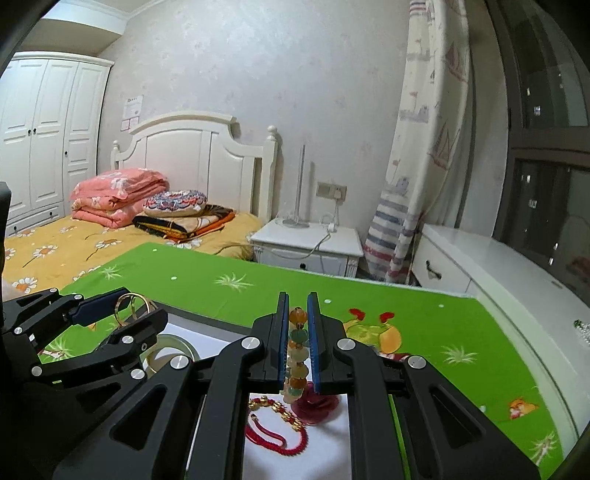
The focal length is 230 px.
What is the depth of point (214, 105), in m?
1.26
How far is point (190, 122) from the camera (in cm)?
127.5
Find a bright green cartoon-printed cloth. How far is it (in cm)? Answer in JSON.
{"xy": [453, 332], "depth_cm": 28.5}
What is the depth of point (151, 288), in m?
0.33
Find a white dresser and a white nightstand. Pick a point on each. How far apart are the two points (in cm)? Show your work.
White dresser: pixel (480, 277), depth ≈ 39.1 cm
White nightstand: pixel (279, 245), depth ≈ 104.6 cm
Offset in the image plane ≈ 50.2 cm
Depth offset = 104.6 − 39.1 = 65.5 cm
Total distance = √(offset in the image plane² + depth offset²) = √(50.2² + 65.5²) = 82.5 cm
